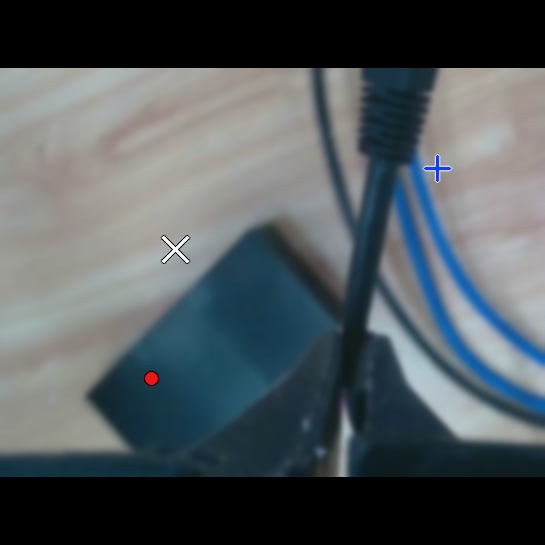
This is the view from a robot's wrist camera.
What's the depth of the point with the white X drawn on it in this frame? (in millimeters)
335 millimeters.
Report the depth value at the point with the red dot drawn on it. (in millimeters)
324 millimeters.
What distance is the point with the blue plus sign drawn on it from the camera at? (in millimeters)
277 millimeters.
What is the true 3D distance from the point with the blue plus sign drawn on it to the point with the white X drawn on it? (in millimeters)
149 millimeters.
